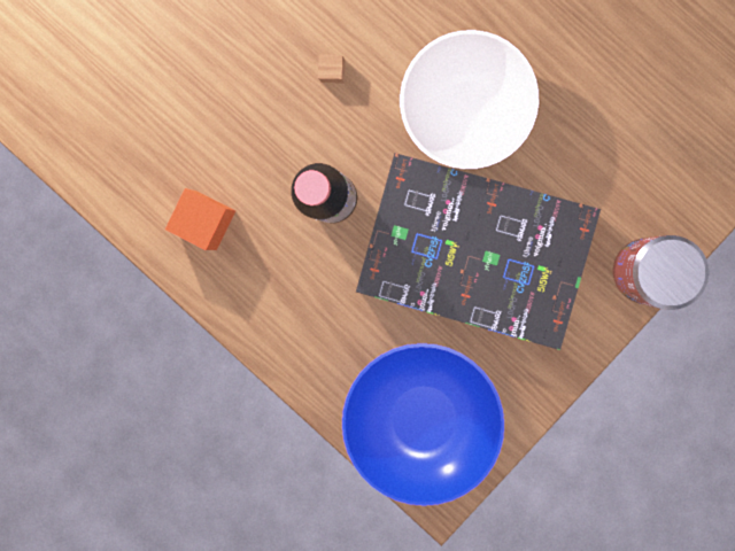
The distance between the lens and the book near (478, 250) is 97 centimeters.
The camera is separated from the bowl near (469, 99) by 100 centimeters.
For the point at (662, 437) versus the point at (347, 428), closer to the camera is the point at (347, 428).
The camera depth at the block near (331, 68) is 99 centimeters.
A string stretched from the book near (478, 250) to the bowl near (469, 99) would measure 16 centimeters.
